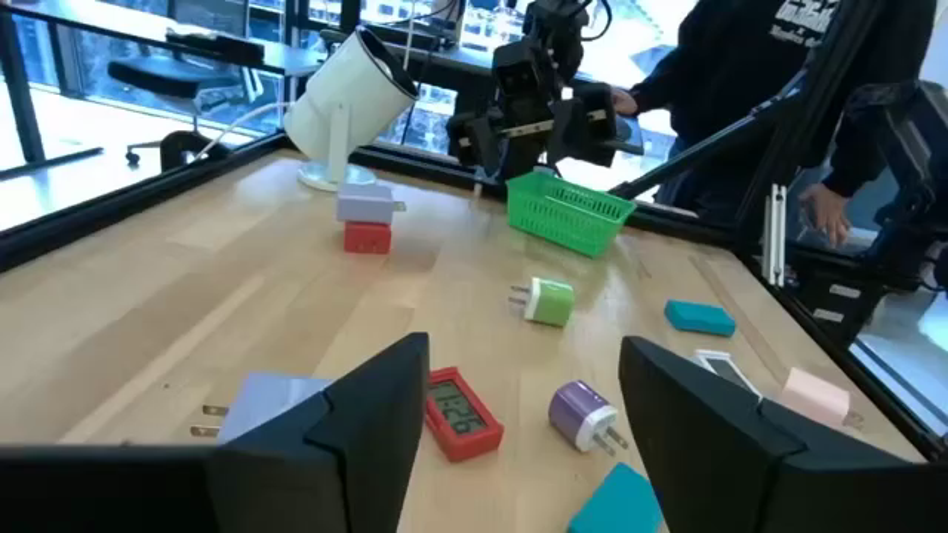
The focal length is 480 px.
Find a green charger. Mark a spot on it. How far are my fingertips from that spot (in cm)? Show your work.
Where the fingertips would meet: at (522, 355), depth ≈ 11.0 cm
Green charger: at (548, 304), depth ≈ 42.6 cm
Ahead = object depth - fingertip depth = 42.6 - 11.0 = 31.6 cm
Right of the fingertips ≈ 5.2 cm
Down from the fingertips ≈ 1.0 cm
Distance = sqrt(ahead^2 + right^2 + down^2) = sqrt(31.6^2 + 5.2^2 + 1.0^2) = 32.0 cm
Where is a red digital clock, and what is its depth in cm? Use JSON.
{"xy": [465, 428], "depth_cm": 28.8}
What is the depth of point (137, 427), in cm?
25.6
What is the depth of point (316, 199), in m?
0.588
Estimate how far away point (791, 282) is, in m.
0.731
